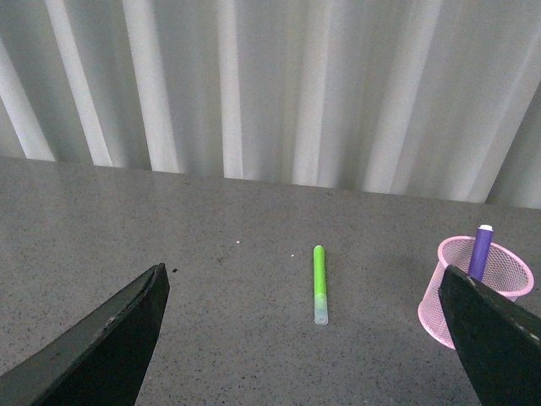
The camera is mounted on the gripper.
How far is the green marker in front of your fingers, counting only the direction they point? Reply in plain English.
The green marker: 9.8 in.

How far is the purple pen in front of your fingers, counting only the direction they point? Reply in plain English.
The purple pen: 8.6 in.

How do I reposition the tool tip sideways and up or down so it's aimed at the green marker? Reply in plain English.
Move 2.2 in right and 9.2 in down to align with the green marker.

